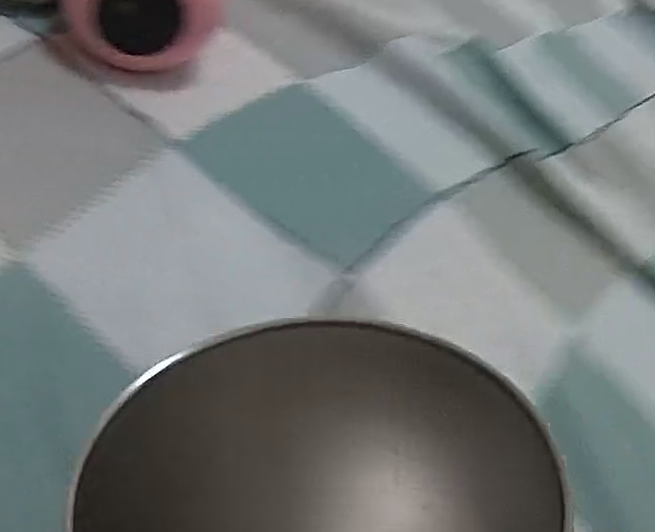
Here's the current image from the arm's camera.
whats closer to the camera the point at (126, 214) or the point at (457, 230) Answer: the point at (126, 214)
What depth does the camera see the point at (305, 196) at in centimetres? A rough figure will do. Don't use digits. Answer: thirty-six centimetres
Less than 30 centimetres from the camera: is that where the point at (590, 65) is? True or false? Answer: false
Could you work out the distance between the point at (585, 493) and the point at (594, 240) in centimetres? A rough figure will do. Don't use digits. Answer: nineteen centimetres
If I'm looking through this camera, how far away is the point at (594, 240) in centimetres? A rough figure will do. Don't use digits. Answer: forty-five centimetres
